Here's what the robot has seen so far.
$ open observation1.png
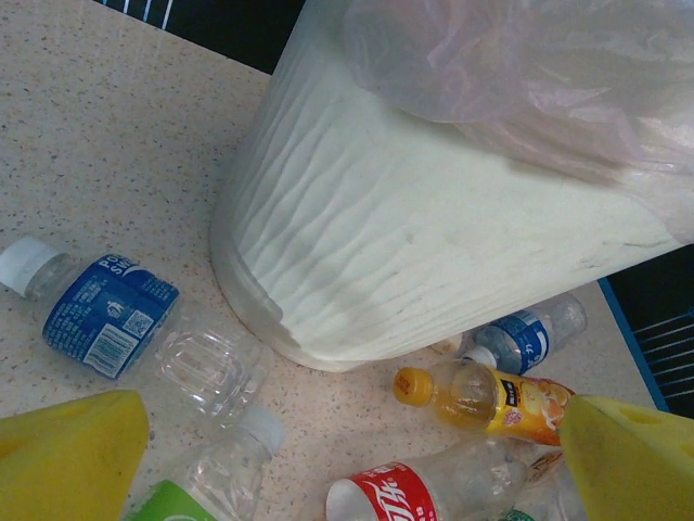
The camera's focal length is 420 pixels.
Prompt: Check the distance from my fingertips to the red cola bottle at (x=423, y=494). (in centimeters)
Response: 22.2

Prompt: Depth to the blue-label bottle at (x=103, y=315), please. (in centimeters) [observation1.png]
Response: 22.4

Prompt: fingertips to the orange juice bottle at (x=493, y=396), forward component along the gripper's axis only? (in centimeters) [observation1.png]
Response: 20.2

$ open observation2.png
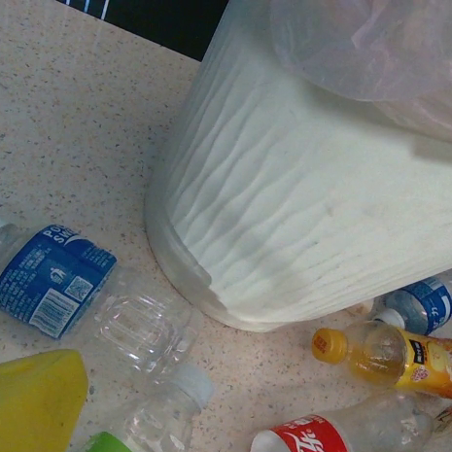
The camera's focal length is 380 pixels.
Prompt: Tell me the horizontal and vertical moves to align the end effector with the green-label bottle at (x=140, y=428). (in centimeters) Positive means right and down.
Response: -7.3, 12.2

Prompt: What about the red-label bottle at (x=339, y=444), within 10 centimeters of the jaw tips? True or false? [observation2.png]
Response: False

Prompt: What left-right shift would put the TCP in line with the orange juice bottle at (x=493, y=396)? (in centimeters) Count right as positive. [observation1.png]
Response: 12.1

